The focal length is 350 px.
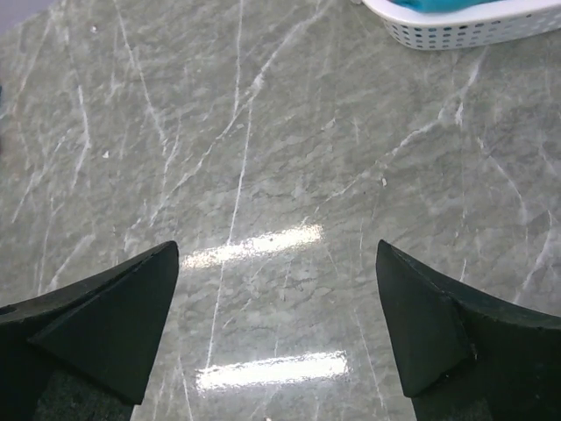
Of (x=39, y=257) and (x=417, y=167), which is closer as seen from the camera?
(x=417, y=167)

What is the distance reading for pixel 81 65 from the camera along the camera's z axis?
19.80 inches

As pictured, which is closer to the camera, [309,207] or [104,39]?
[309,207]

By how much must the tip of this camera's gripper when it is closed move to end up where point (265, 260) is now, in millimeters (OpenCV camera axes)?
(-18, 37, 216)

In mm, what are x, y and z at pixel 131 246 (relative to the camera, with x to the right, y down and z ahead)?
(-195, 47, 428)

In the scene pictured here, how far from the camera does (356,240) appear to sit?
33.6 cm

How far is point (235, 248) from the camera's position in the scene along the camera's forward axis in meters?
0.379

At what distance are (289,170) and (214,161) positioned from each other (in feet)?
0.312

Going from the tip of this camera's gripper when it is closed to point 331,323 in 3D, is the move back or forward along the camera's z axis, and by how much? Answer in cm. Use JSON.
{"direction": "forward", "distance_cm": 18.4}

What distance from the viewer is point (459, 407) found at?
0.079 m

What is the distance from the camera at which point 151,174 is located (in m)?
0.432

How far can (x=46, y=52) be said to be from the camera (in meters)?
0.535

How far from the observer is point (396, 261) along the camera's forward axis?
4.72 inches

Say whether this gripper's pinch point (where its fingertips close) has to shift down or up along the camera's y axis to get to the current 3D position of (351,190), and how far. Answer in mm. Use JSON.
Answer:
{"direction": "up", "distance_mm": 36}

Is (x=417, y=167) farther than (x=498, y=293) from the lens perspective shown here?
Yes

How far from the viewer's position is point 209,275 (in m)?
0.385

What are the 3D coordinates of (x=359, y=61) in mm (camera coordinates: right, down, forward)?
(76, -153, 358)

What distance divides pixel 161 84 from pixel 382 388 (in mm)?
431

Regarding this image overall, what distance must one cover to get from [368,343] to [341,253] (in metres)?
0.086

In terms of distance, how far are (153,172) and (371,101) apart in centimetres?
27.3

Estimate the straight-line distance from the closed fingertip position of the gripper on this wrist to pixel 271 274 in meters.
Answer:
0.218

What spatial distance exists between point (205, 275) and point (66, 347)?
1.042ft

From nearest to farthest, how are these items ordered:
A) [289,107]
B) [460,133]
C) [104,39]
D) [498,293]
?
[498,293], [460,133], [289,107], [104,39]

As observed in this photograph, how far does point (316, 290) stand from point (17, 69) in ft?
1.963

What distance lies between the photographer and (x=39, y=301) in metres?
0.084

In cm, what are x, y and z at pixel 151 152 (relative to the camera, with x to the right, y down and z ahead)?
(-17.3, -7.2, 43.6)

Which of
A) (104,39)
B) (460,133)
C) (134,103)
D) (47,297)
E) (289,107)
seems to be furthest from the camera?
(104,39)
